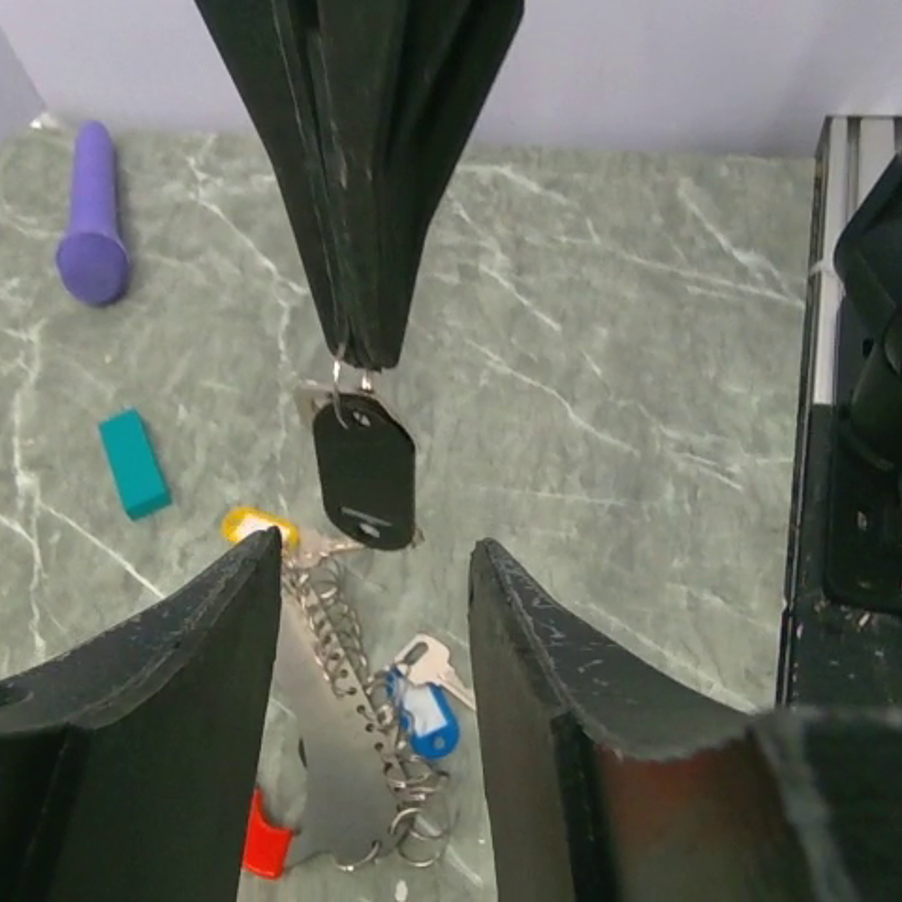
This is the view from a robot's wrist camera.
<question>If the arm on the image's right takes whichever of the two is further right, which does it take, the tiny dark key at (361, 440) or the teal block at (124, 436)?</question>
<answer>The tiny dark key.</answer>
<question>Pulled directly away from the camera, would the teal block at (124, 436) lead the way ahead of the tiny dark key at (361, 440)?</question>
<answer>Yes.</answer>
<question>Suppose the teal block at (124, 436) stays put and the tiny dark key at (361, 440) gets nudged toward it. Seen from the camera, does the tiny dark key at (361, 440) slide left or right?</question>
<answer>Left.</answer>
